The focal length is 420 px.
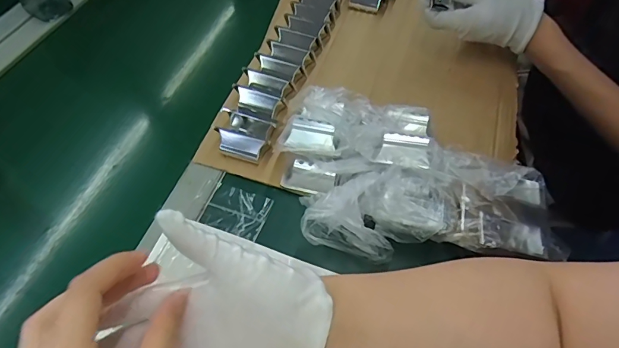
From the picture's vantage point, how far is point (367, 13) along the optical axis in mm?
650

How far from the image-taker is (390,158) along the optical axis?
42.7cm

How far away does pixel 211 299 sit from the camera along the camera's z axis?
0.909 ft

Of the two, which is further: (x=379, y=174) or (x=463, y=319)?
(x=379, y=174)

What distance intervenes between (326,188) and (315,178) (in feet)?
0.050

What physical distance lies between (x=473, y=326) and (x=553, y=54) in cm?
38.6

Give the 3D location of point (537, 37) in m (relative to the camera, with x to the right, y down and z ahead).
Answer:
(0.289, -0.173, 0.530)

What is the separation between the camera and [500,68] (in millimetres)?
572

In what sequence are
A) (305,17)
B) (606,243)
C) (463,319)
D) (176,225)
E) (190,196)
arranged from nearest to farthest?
(176,225), (463,319), (190,196), (305,17), (606,243)

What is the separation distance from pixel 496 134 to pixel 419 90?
4.48 inches

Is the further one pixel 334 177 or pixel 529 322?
pixel 334 177

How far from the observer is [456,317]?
1.026 feet

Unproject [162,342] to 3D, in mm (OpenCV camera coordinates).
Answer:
(-87, 100, 248)

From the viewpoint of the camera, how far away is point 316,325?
278mm

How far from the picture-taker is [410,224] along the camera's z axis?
39.0cm

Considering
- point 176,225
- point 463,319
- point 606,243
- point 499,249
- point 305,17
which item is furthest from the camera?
point 606,243

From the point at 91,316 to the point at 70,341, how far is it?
0.58 inches

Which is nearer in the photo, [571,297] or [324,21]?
[571,297]

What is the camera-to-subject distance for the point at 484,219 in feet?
1.314

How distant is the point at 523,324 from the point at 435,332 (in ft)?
0.221

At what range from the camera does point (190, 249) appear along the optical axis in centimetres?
26.9

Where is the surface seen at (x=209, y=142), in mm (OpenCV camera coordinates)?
(-114, -36, 475)

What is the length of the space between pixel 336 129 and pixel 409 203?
10.7 centimetres
